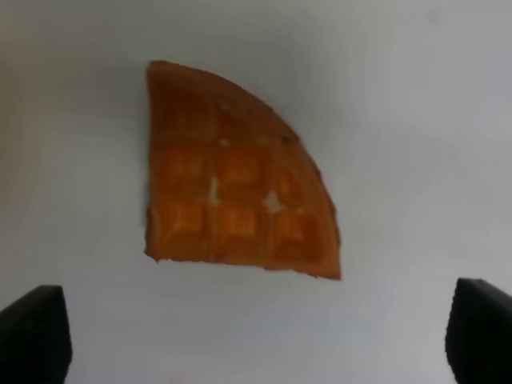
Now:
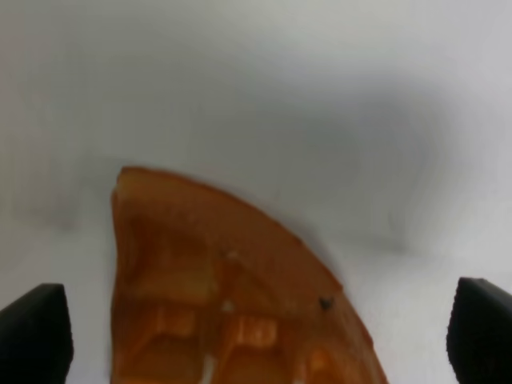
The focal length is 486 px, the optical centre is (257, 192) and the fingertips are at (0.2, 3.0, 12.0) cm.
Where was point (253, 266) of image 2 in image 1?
[238, 114]
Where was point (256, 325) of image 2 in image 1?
[243, 154]
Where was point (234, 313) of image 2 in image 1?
[228, 146]
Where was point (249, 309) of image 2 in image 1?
[237, 143]
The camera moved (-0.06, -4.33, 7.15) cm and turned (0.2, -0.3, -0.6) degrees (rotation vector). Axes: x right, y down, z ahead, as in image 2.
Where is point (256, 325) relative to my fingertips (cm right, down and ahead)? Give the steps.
Same point in image 1: (243, 154)
Lens distortion: small
Without the rotation = (243, 154) rotated by (-0.2, 0.3, 0.6) degrees = (246, 156)
Disparity in y = 156 - 325 = -169 px
Pixels from centre = 156 - 192 = -36 px
Depth = (focal length × move down - pixels from centre × move ahead) / disparity = (486 × (-4.33) - (-36) × 7.15) / (-169) = (-2104.38 - (-257.4)) / (-169) = -1846.98 / (-169) = 10.9 cm
Right of the camera = (x - centre x) × depth / focal length = (256 - 257) × 10.9 / 486 = 0.0 cm
Down from the camera = (y - centre y) × depth / focal length = (325 - 192) × 10.9 / 486 = 3.0 cm
From the fingertips = (right, down, depth) - fingertips = (0.0, 3.0, 10.9) - (0.2, 3.0, 12.0) = (-0.2, 0.0, -1.1) cm
Between the fingers? yes
